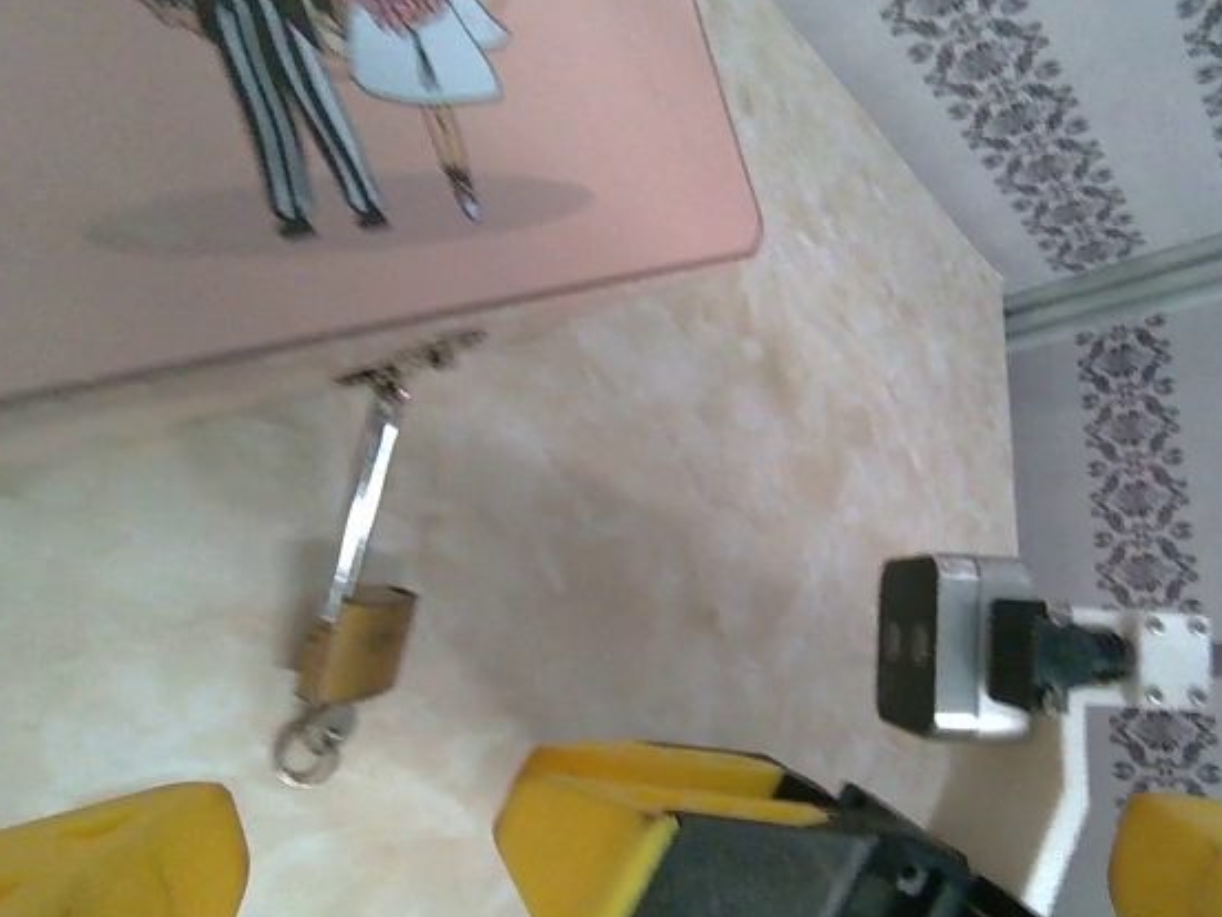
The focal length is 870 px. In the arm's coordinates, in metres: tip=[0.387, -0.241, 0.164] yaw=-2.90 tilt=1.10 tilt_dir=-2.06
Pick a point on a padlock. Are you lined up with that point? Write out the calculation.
Padlock: pixel (357, 645)
Where the gripper would land, going straight down: (113, 792)
Offset right in the picture ≈ 0.039 m
Offset up in the picture ≈ 0.034 m
Picture right, in the arm's axes = (cos(yaw), sin(yaw)) = (cos(-2.90), sin(-2.90)) = (-0.971, -0.239)
Picture up, in the arm's axes = (-sin(yaw), cos(yaw)) = (0.239, -0.971)
Move = offset right · picture right + offset up · picture up = 0.039 · (-0.971, -0.239) + 0.034 · (0.239, -0.971) = (-0.030, -0.042) m
Goal = tip + move = (0.387, -0.241) + (-0.030, -0.042) = (0.357, -0.283) m
Distance to move = √((-0.030)² + (-0.042)²) = 0.052 m
Lined up (within 0.02 m)? 0.052 ≥ 0.02, so no
